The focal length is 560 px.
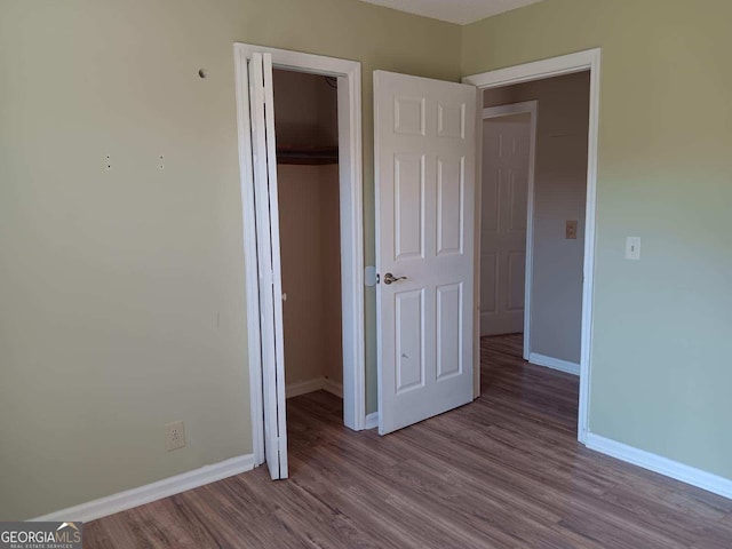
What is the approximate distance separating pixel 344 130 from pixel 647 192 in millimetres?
1668

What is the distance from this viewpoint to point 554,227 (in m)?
4.58

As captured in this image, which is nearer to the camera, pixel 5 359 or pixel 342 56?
pixel 5 359

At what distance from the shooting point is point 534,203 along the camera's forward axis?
15.3ft

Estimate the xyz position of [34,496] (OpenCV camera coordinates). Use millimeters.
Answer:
(-1420, 954, 2393)

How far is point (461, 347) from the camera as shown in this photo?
148 inches

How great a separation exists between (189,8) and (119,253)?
3.85 ft

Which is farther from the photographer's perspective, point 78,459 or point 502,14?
point 502,14

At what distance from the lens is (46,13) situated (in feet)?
7.34

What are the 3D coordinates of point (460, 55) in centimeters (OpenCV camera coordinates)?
(63, -147, 374)

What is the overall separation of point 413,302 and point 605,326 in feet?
3.60

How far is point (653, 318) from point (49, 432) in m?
2.93

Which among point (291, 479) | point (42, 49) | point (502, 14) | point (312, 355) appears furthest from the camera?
point (312, 355)

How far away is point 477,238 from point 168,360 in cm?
221

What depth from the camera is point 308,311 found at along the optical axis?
4.14m

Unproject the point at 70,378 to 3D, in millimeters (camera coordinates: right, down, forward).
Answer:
(-1290, 452, 2434)

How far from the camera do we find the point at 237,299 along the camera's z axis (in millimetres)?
2867

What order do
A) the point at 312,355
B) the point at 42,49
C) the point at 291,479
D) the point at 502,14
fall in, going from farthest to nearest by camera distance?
the point at 312,355, the point at 502,14, the point at 291,479, the point at 42,49

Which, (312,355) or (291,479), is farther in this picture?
(312,355)

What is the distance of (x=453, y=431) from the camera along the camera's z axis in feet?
11.3

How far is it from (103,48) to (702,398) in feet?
10.5

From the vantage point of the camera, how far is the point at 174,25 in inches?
100

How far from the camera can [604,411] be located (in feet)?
10.3
